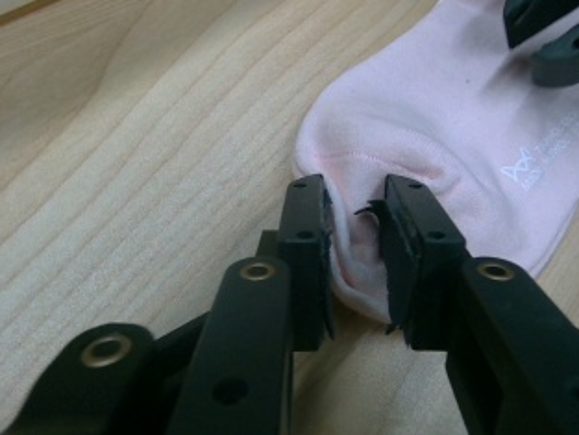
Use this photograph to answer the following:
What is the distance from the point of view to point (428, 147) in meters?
0.096

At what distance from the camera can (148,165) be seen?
117 millimetres

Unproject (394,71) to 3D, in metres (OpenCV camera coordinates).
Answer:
(0.033, -0.046, 0.124)

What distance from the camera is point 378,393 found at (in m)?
0.097

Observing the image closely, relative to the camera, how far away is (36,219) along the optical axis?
0.360 ft

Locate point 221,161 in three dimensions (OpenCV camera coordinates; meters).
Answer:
(-0.020, -0.016, 0.119)

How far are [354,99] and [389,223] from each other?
0.132 ft

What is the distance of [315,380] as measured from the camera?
9.7 cm

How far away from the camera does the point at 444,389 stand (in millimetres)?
98

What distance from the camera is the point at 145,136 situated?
0.121 meters

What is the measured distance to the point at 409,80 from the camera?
0.123 meters

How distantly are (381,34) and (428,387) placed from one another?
11.9cm

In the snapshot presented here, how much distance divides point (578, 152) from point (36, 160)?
0.161 meters

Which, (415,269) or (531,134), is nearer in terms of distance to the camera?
(415,269)

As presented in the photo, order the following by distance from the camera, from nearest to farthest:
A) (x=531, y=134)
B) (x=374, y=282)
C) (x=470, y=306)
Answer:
1. (x=470, y=306)
2. (x=374, y=282)
3. (x=531, y=134)

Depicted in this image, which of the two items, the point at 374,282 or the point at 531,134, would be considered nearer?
the point at 374,282

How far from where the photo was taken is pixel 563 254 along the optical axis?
112 millimetres

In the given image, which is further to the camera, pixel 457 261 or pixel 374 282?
pixel 374 282

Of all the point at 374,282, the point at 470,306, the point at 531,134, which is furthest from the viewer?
the point at 531,134

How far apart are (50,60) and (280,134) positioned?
0.243ft

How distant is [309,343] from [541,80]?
0.107m

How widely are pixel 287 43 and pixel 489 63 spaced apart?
6.9 cm

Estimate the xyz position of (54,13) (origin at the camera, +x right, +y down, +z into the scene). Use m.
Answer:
(-0.076, -0.066, 0.136)
